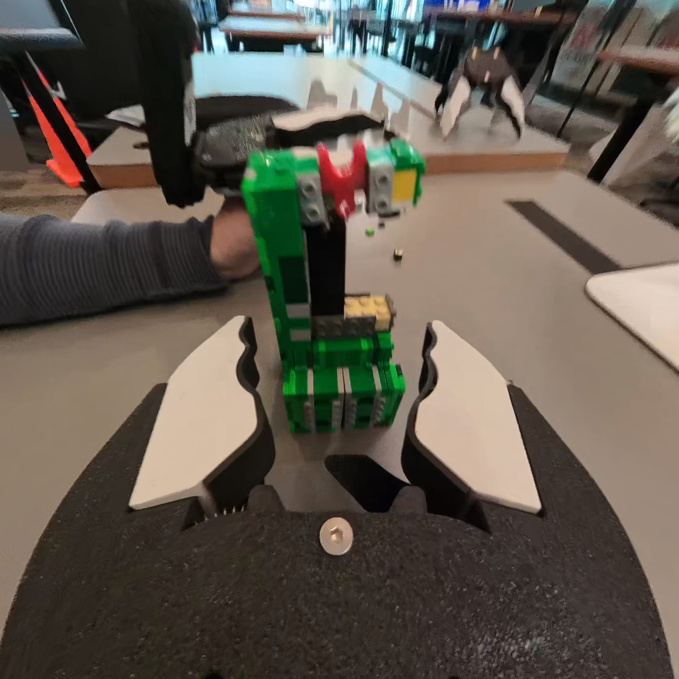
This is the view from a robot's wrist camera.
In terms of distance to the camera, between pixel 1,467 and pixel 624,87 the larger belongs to pixel 624,87.
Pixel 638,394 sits 21.0 centimetres from the camera.
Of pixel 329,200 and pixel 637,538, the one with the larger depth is pixel 637,538.
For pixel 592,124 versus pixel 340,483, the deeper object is pixel 592,124.
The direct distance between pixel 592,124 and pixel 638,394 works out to 489.1 centimetres.
